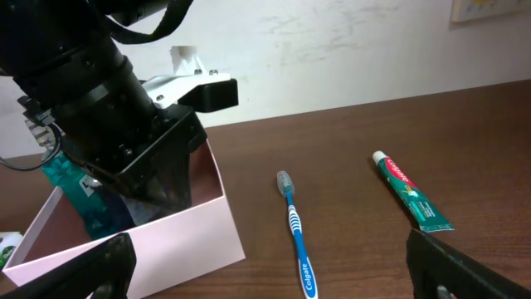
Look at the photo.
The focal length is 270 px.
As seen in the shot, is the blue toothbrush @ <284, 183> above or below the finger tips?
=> above
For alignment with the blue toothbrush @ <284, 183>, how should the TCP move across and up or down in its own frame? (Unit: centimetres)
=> 2.8 centimetres to the right, then 12.6 centimetres down
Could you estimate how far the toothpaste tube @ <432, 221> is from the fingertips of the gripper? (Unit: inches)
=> 10.4 inches
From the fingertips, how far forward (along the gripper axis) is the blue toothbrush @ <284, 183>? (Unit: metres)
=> 0.246 metres
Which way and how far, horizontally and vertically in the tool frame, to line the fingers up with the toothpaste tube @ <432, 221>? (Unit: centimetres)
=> 17.8 centimetres to the right, then 11.6 centimetres down
